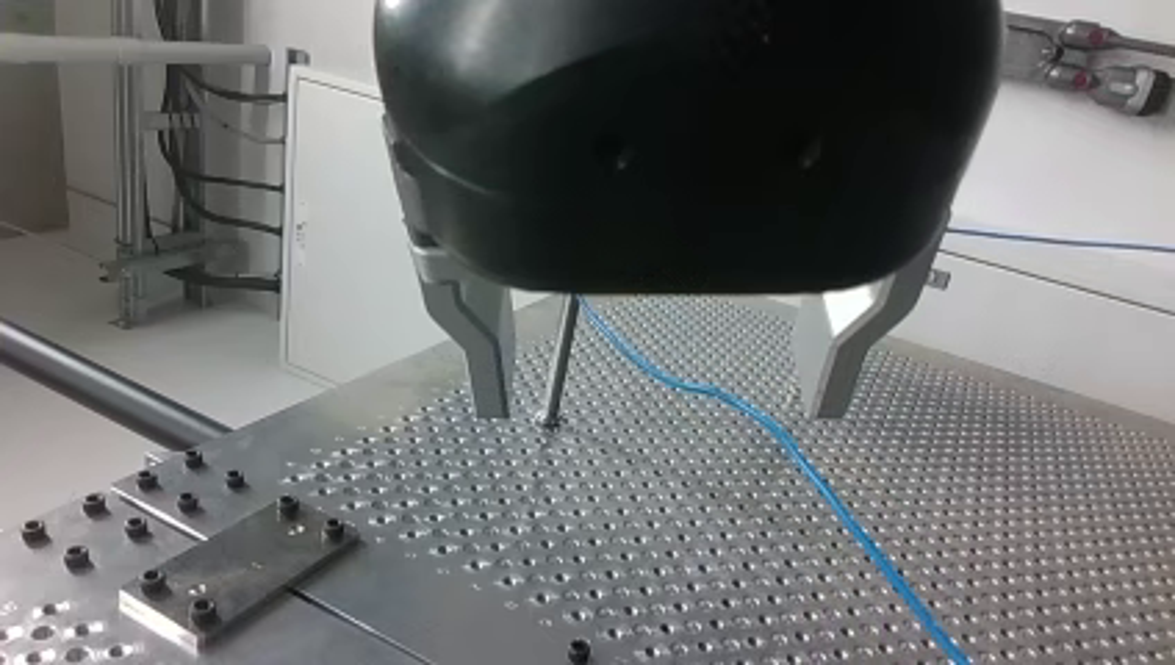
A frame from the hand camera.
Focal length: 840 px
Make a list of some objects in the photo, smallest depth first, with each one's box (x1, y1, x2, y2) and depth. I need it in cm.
black bolt: [188, 598, 219, 629]; 35.6 cm
black bolt: [139, 568, 166, 596]; 36.6 cm
black bolt: [64, 546, 91, 571]; 37.6 cm
rectangular metal plate: [119, 502, 357, 651]; 37.8 cm
black bolt: [22, 521, 47, 546]; 38.7 cm
black bolt: [125, 515, 150, 540]; 40.5 cm
metal rod: [538, 294, 579, 429]; 58.9 cm
metal rod: [0, 321, 233, 452]; 59.3 cm
metal rod: [0, 33, 274, 66]; 156.1 cm
metal rod: [111, 0, 147, 327]; 200.7 cm

